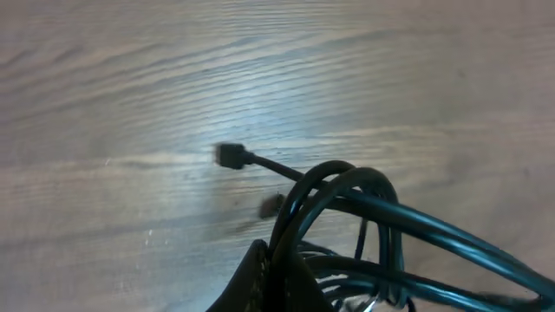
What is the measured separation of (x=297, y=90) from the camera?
1.076 ft

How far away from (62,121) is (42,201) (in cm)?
8.5

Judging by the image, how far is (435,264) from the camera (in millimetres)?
349

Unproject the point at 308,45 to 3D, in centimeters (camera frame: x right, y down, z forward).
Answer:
(3.5, -13.0, 33.1)

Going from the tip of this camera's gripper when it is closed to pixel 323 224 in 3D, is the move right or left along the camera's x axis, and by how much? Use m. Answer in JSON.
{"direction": "right", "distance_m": 0.054}

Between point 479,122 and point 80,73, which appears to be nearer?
point 80,73

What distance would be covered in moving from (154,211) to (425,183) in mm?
320

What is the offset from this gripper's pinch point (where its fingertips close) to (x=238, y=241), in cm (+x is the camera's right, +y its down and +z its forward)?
(-4.4, 6.1, 22.0)

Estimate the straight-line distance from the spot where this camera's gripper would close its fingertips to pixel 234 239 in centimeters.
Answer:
23.3

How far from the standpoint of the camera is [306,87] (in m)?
0.329

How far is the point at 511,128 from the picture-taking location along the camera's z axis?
36.8 cm

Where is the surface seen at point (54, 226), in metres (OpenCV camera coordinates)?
(-0.232, 0.073, 0.289)

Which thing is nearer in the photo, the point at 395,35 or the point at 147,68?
the point at 147,68

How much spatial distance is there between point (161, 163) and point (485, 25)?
0.440 meters

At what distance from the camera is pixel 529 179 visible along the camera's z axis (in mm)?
371

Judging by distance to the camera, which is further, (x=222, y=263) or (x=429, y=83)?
(x=429, y=83)

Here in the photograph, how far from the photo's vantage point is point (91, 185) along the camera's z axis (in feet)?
0.966

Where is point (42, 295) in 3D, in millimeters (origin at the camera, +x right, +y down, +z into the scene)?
(-242, 142, 286)

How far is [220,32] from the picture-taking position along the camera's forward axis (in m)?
0.317

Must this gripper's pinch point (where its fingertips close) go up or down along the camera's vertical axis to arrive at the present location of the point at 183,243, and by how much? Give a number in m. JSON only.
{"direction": "down", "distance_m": 0.062}

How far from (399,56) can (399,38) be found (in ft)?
0.075

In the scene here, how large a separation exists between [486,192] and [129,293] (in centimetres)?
44.4

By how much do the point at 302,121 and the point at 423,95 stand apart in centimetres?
16.0

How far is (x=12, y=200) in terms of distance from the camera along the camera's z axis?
0.931 feet

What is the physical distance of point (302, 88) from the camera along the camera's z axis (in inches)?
12.95
